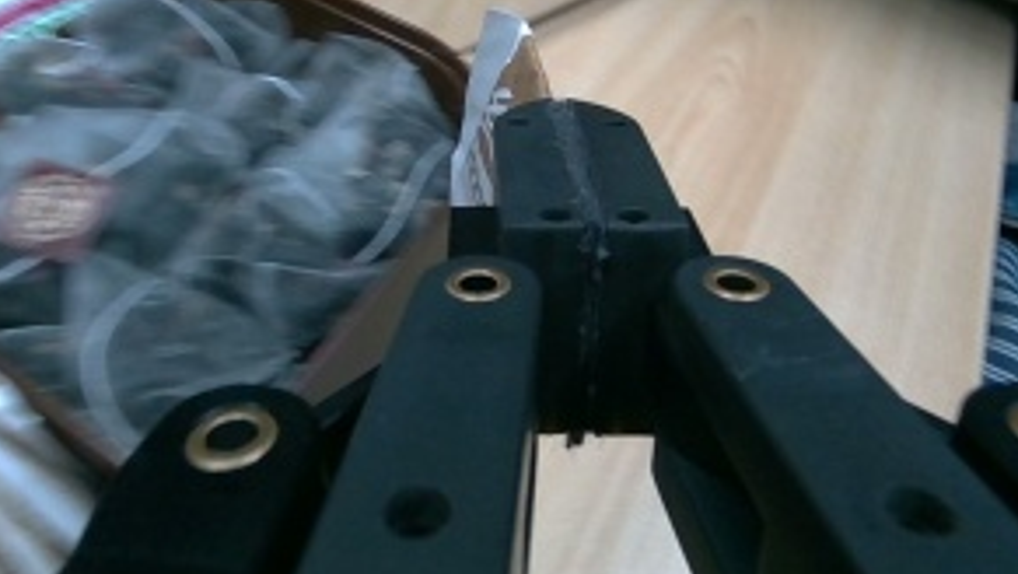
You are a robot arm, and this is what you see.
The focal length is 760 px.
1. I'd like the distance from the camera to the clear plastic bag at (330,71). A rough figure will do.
Its depth is about 0.21 m.
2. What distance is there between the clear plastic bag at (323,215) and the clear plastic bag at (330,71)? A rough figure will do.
roughly 0.05 m
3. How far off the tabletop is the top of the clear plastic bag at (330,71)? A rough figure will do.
It reaches 0.06 m.
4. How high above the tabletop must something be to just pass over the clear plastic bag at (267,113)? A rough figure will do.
Its top is 0.06 m up.
